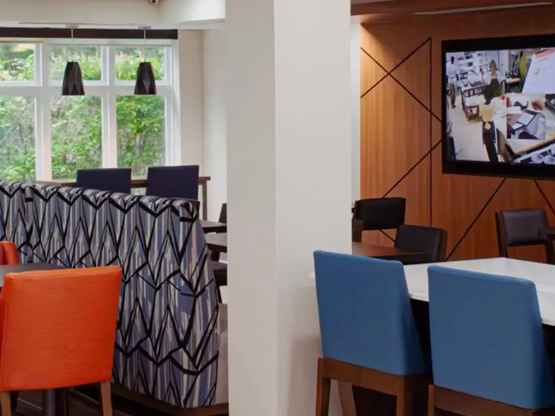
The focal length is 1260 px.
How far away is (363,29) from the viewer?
1095 centimetres

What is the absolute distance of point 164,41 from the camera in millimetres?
14867

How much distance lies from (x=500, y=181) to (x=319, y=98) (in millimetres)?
4499

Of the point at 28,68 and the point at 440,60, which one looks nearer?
the point at 440,60

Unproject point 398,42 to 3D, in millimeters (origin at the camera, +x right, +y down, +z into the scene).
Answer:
(1033, -1413, 10696)

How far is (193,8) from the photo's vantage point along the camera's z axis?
42.5 ft

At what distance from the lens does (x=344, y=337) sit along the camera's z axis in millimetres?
5271

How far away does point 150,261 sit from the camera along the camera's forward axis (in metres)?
6.60

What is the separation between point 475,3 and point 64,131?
6956 mm

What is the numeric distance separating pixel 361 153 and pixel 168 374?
16.4 feet

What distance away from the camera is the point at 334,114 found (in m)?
5.78

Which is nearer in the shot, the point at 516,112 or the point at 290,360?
the point at 290,360

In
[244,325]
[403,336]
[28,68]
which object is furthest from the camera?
[28,68]

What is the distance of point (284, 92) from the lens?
18.5 ft

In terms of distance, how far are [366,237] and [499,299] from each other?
626 centimetres

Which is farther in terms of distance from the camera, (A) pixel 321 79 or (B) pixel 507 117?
(B) pixel 507 117

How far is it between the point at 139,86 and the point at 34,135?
1.37 m

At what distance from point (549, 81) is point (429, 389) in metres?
5.08

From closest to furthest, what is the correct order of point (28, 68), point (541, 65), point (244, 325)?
point (244, 325) → point (541, 65) → point (28, 68)

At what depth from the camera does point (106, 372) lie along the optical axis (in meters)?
5.99

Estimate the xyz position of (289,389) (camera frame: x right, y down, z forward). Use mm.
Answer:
(53, 815, 5708)

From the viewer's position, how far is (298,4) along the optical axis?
5632mm

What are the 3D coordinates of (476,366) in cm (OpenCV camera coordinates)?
(72, 57, 459)
